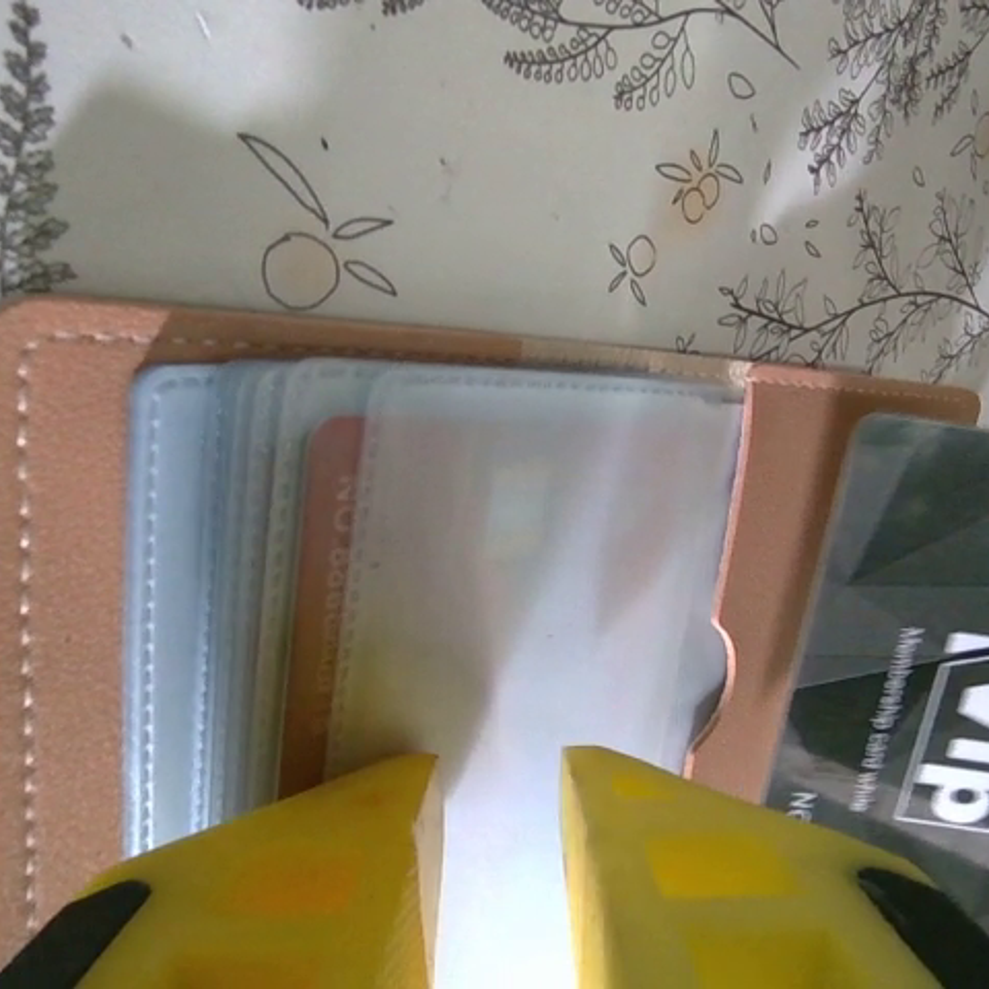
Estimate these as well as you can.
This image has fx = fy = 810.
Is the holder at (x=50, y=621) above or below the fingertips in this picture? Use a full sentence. In the picture, the holder at (x=50, y=621) is above the fingertips.
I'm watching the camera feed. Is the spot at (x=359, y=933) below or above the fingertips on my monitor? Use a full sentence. The spot at (x=359, y=933) appears below the fingertips in the picture.
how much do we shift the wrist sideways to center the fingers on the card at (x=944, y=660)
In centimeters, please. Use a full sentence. To be in line with the card at (x=944, y=660), the fingertips should slide 6.3 cm to the right.
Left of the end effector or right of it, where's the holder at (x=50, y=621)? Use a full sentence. Aligning the TCP with the holder at (x=50, y=621) requires a shift to the left.
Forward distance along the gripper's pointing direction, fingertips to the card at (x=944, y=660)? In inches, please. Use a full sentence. The forward distance from the fingertips along the approach axis to the card at (x=944, y=660) is 0.9 in.
